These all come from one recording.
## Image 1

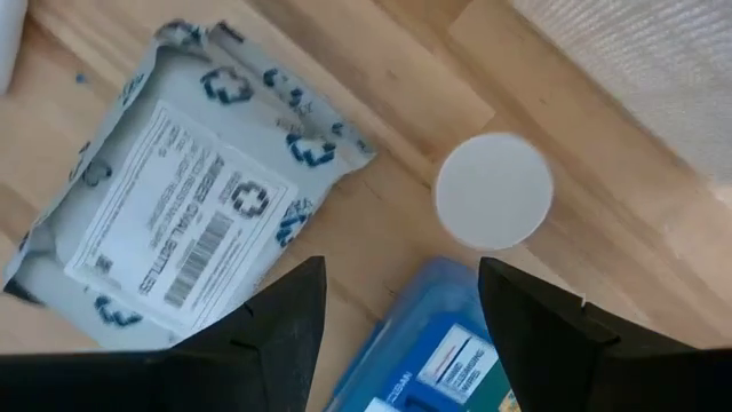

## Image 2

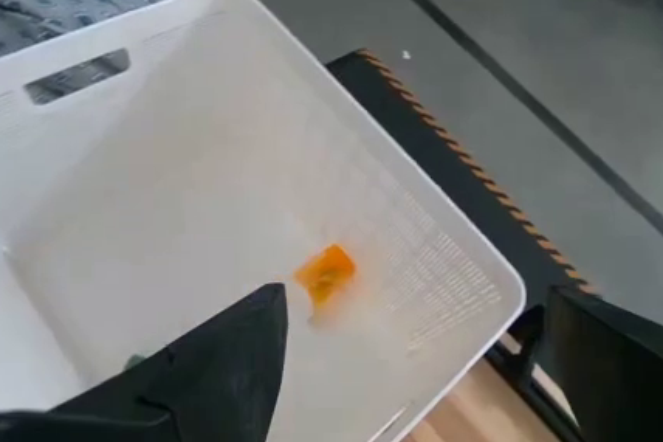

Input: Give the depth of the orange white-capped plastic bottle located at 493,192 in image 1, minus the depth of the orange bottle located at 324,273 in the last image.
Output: -15.2 inches
